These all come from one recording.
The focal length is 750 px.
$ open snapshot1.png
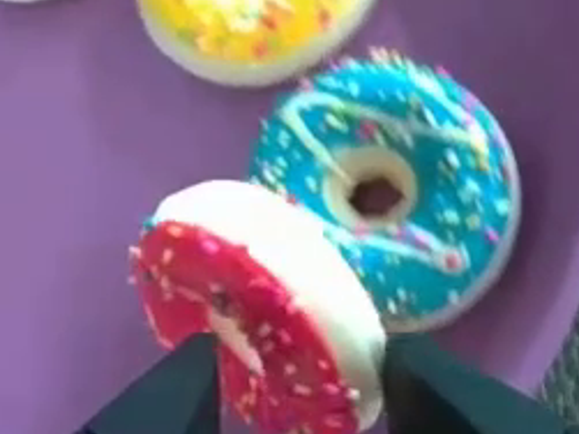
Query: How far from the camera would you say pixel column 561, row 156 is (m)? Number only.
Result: 0.125
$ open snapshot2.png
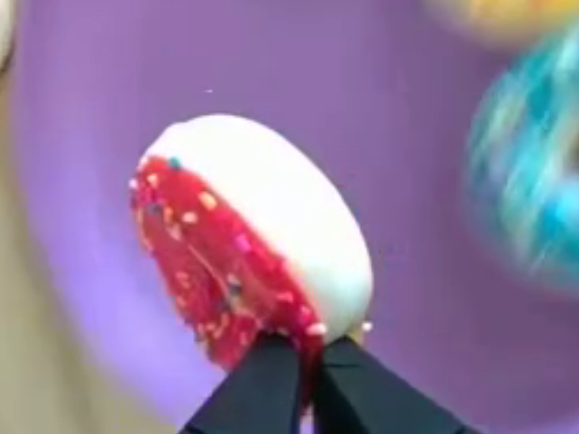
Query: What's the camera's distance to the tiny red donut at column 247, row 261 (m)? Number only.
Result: 0.099
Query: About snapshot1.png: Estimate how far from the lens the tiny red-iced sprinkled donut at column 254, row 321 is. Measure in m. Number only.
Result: 0.107
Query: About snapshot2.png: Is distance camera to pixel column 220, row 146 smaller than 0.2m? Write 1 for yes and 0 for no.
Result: 1
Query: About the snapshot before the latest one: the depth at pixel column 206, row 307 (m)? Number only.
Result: 0.112
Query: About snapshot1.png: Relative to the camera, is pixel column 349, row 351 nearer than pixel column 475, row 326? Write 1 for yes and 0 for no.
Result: 1
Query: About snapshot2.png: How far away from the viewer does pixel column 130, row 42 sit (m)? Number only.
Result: 0.201
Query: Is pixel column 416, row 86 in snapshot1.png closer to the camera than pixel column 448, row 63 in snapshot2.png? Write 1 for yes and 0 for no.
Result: 1
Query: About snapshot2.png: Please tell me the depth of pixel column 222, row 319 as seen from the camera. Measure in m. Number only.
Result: 0.109
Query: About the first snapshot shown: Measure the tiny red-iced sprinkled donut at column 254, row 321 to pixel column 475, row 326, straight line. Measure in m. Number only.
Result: 0.039
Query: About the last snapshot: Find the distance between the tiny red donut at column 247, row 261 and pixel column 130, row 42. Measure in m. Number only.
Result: 0.120
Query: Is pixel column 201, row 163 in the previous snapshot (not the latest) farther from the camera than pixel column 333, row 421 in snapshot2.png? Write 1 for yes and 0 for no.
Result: 1
